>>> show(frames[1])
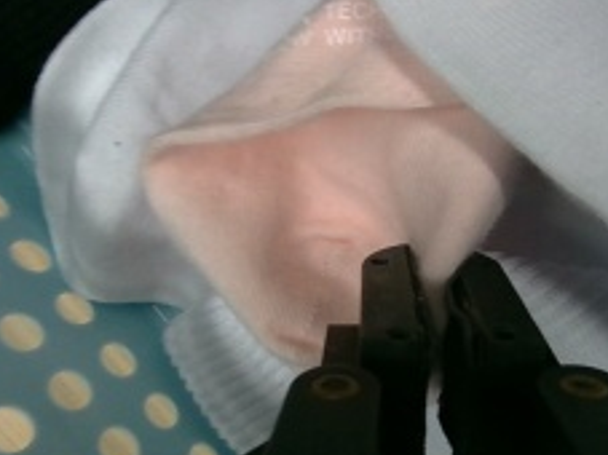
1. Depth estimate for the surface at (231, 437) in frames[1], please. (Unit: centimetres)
13.8 centimeters
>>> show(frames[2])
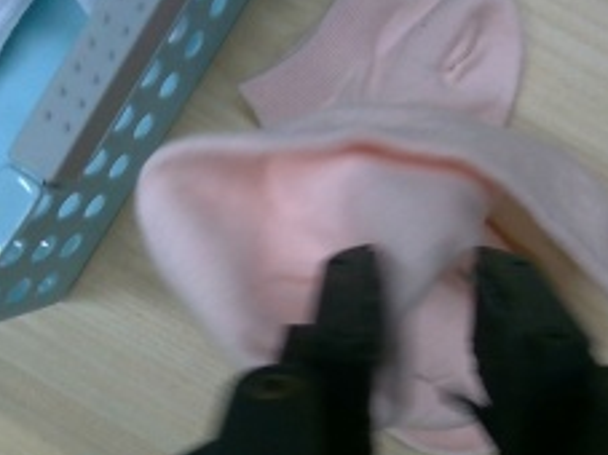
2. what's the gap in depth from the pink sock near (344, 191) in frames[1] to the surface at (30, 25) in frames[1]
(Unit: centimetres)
5.3 centimeters
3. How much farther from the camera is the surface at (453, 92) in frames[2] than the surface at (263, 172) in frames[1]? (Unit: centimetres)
8.9 centimeters
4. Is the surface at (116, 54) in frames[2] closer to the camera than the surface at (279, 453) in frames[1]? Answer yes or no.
no
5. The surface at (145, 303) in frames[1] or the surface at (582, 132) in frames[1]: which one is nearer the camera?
the surface at (582, 132) in frames[1]
